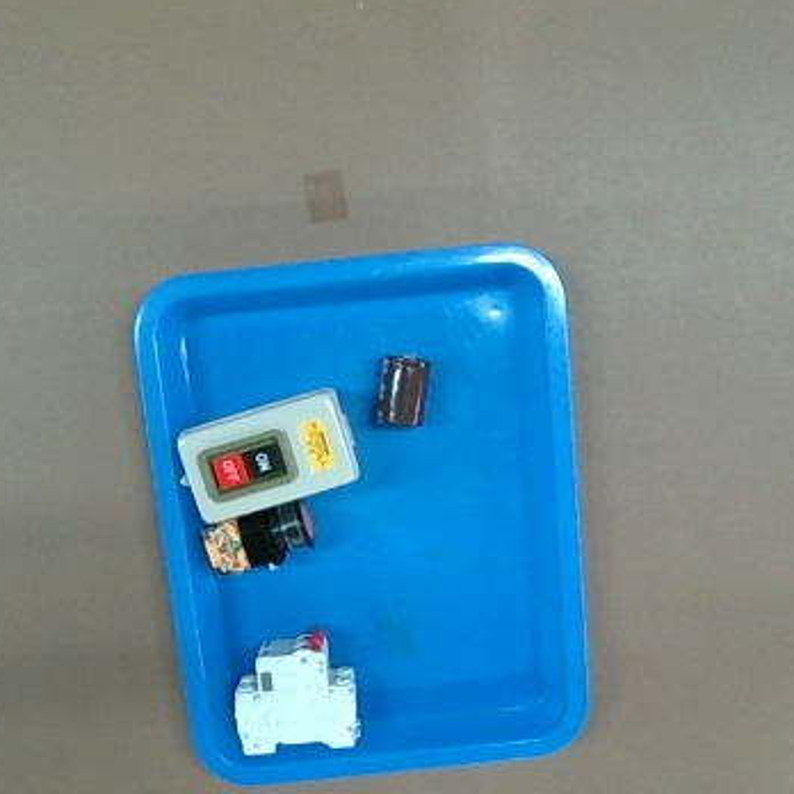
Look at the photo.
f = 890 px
Question: Planning a pinch grasp: is the blue tray narrower than the 0.39 meters finger gap?
a: Yes
b: No
Answer: a

Question: Give the depth of the blue tray relative to the camera.
a: 0.167 meters
b: 0.316 meters
c: 0.596 meters
Answer: c

